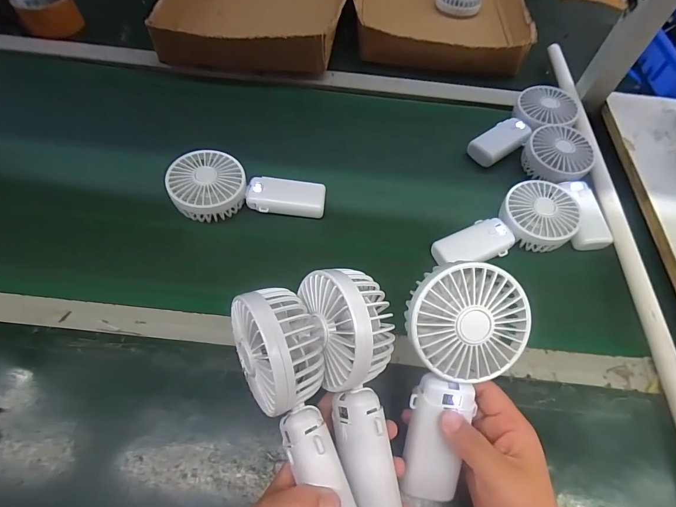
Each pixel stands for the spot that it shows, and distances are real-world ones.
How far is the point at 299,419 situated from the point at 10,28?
834mm

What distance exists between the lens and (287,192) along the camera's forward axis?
44.5 cm

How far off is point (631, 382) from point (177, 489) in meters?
0.44

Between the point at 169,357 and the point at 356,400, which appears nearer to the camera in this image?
the point at 356,400

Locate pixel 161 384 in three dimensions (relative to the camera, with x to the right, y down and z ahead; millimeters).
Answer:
(-161, 122, 335)

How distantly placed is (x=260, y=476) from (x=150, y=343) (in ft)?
0.54

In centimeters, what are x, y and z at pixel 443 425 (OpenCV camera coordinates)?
(7.7, 12.5, 25.6)

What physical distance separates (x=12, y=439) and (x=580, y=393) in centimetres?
51.0

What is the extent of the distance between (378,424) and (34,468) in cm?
28.6

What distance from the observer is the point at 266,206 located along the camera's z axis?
44.2 centimetres

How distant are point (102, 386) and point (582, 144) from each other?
62.4cm

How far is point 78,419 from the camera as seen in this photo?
0.32 metres

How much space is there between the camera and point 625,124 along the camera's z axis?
20.41 inches

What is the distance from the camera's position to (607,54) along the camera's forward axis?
1.647 feet

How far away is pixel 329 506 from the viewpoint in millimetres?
215

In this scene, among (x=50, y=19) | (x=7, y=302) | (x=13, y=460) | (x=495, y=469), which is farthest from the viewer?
(x=50, y=19)

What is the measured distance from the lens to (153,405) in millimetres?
326

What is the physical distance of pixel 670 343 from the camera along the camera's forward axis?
13.77 inches

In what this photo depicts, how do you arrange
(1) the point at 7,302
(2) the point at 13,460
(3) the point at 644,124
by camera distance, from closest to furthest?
1. (2) the point at 13,460
2. (1) the point at 7,302
3. (3) the point at 644,124

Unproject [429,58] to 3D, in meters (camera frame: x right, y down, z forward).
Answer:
(0.153, -0.321, 0.594)

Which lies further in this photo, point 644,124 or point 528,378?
point 644,124

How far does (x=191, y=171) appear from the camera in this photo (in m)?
0.43

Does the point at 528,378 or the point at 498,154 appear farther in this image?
the point at 498,154
